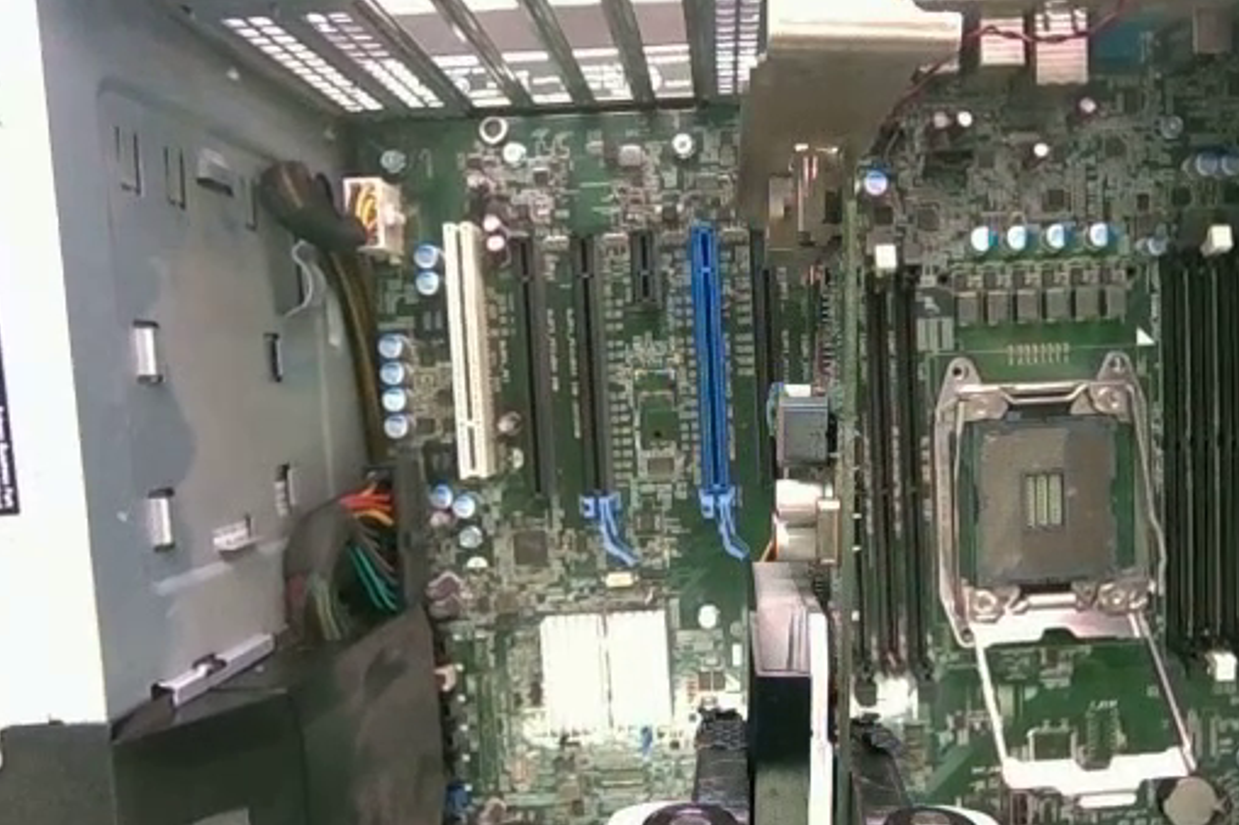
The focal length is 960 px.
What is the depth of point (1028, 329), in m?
0.336
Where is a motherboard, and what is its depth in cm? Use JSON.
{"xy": [1038, 324], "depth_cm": 33.6}
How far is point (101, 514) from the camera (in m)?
0.197
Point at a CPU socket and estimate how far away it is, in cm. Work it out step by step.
Position in the image: (1045, 483)
Opposite edges: (1041, 383), (1053, 629)
Apparent size = √((1053 − 1041)² + (629 − 383)²) = 246 px
True size ≈ 8.6 cm
Depth = focal length × true size / apparent size = 960 × 8.6 / 246 = 33.6 cm
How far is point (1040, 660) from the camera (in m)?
0.346
